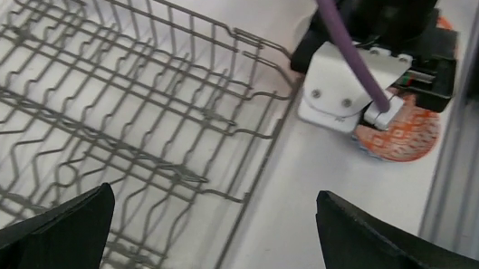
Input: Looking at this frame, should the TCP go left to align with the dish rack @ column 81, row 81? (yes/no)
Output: yes
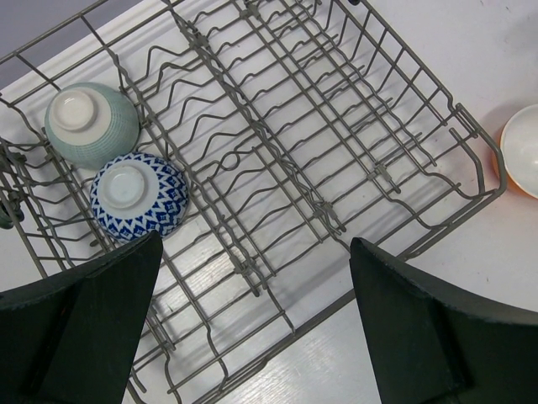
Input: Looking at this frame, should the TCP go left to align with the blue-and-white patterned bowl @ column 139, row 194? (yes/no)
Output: yes
